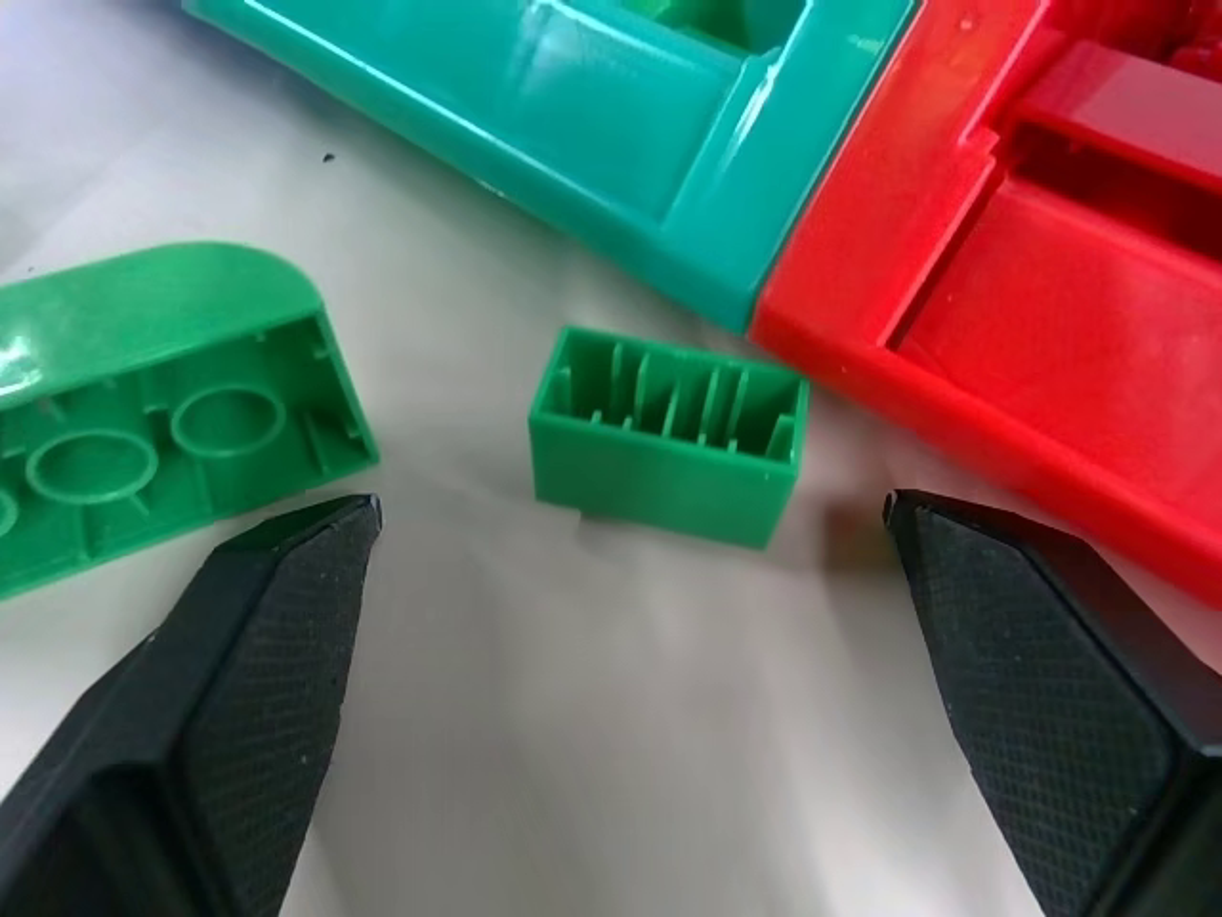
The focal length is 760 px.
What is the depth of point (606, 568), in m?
0.099
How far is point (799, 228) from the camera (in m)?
0.083
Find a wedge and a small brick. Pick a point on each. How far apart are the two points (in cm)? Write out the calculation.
Wedge: pixel (163, 409), depth ≈ 8.8 cm
Small brick: pixel (669, 436), depth ≈ 9.2 cm
Gap in the image plane ≈ 6.0 cm
Depth gap = 9.2 - 8.8 = 0.4 cm
Distance = √(gap in the image plane² + depth gap²) = √(6.0² + 0.4²) = 6.0 cm
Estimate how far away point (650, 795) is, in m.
0.085
